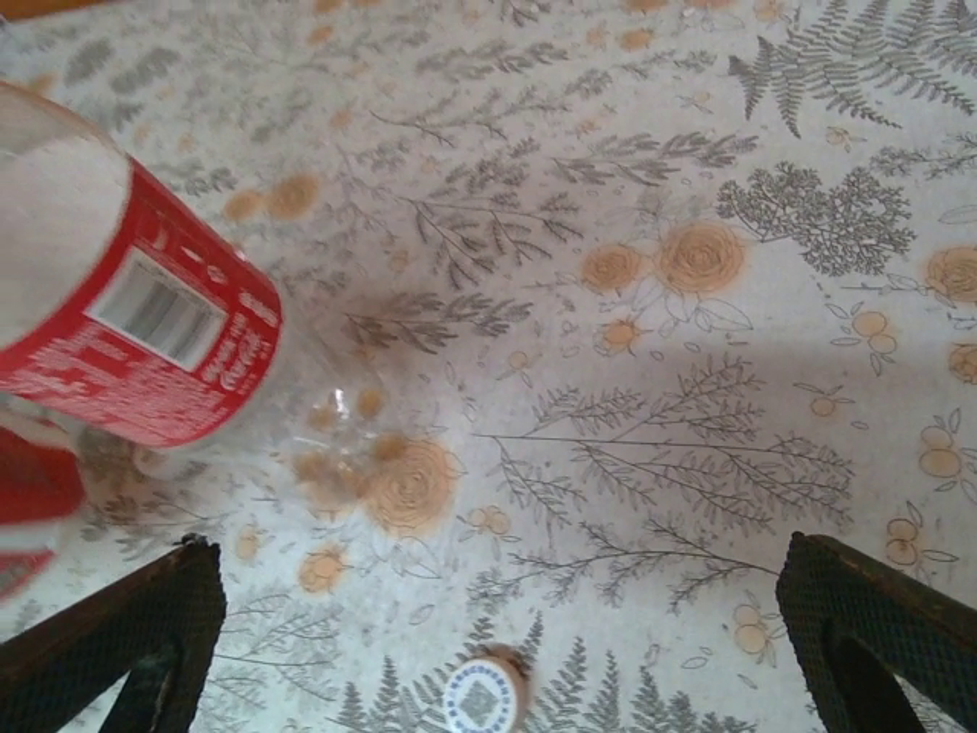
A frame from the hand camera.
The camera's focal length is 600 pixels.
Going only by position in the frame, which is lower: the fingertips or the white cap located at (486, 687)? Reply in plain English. In the frame, the white cap located at (486, 687) appears lower than the fingertips.
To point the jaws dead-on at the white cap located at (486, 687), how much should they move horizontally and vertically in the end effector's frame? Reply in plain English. To line the gripper up with the white cap located at (486, 687) in its own frame, it should move 0.004 m left and 0.135 m down.
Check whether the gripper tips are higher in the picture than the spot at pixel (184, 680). Yes.
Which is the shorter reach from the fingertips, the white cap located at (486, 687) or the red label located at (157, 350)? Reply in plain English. Relative to the fingertips, the closer of the white cap located at (486, 687) and the red label located at (157, 350) is the red label.
